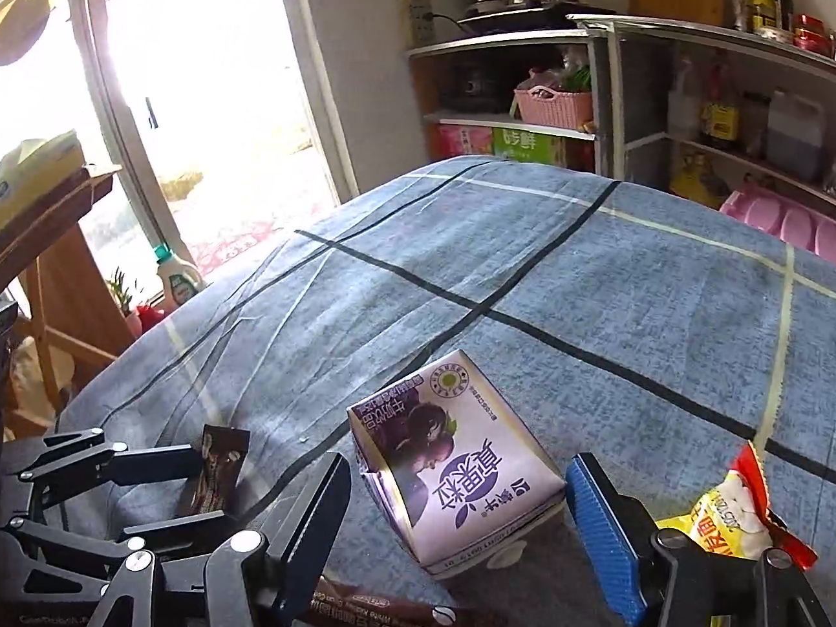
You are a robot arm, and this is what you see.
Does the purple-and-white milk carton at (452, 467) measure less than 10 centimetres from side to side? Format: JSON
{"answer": true}
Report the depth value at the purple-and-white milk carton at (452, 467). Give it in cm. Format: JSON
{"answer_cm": 12.1}
